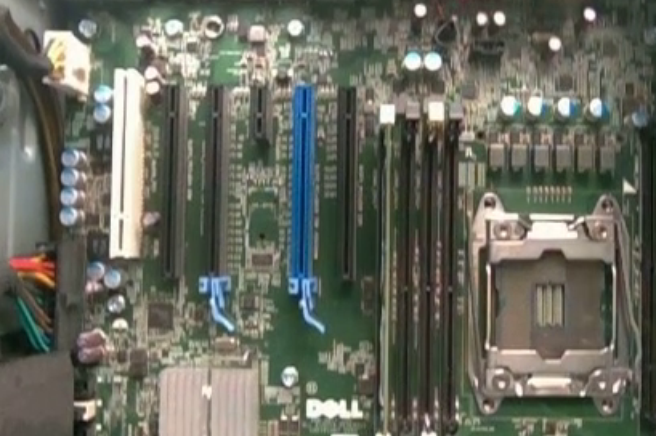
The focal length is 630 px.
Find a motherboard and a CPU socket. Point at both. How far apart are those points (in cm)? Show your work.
Motherboard: at (413, 238), depth ≈ 29.7 cm
CPU socket: at (546, 289), depth ≈ 29.6 cm
Gap in the image plane ≈ 6.7 cm
Depth gap = 29.7 − 29.6 = 0.1 cm
Straight-line distance = √(gap in the image plane² + depth gap²) = √(6.7² + 0.1²) = 6.7 cm
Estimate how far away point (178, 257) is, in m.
0.29
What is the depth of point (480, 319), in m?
0.30
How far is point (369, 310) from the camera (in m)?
0.30
